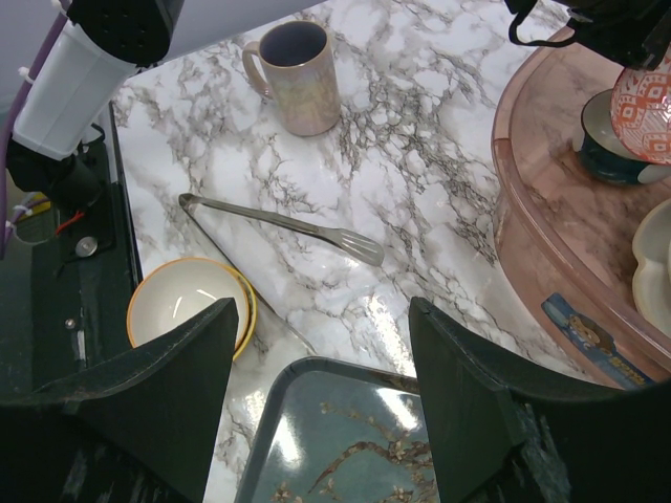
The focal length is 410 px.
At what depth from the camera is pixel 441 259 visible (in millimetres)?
457

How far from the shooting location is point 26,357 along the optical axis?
0.468 meters

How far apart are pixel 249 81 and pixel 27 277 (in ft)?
1.344

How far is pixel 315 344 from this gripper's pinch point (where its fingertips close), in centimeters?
29.5

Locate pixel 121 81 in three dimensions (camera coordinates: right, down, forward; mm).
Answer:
(-196, -156, 368)

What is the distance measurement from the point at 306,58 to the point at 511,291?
1.224ft

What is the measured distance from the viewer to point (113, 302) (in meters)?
0.487

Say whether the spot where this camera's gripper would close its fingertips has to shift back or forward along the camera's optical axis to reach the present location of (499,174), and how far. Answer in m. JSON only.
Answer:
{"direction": "forward", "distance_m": 0.165}

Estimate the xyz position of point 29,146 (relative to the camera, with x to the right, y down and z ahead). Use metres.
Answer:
(-0.324, -0.113, 0.427)

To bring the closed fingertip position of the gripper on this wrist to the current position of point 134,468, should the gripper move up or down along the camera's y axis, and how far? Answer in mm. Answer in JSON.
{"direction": "down", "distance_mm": 20}

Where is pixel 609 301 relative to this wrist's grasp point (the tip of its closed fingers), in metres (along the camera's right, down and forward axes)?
(0.178, 0.010, 0.109)

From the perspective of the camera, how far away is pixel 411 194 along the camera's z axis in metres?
0.500

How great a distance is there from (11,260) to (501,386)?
25.78 inches

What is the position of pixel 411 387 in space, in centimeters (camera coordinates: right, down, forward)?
(6.9, 12.7, 39.0)

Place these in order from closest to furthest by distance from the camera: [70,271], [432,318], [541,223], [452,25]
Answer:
[432,318] < [541,223] < [70,271] < [452,25]

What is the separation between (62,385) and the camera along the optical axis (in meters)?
0.076

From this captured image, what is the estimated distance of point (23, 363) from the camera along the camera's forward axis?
1.528ft

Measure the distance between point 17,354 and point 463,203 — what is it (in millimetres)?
549

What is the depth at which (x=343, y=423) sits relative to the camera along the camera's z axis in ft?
1.275

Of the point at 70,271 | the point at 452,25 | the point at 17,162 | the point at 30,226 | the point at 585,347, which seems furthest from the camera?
the point at 452,25

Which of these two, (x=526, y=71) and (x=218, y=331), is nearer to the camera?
(x=218, y=331)

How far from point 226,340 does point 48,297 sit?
48.8cm

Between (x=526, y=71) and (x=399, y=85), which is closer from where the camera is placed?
(x=526, y=71)

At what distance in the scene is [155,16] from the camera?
286 mm

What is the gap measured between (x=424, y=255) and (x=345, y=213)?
0.108 metres

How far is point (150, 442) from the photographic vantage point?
8.0cm
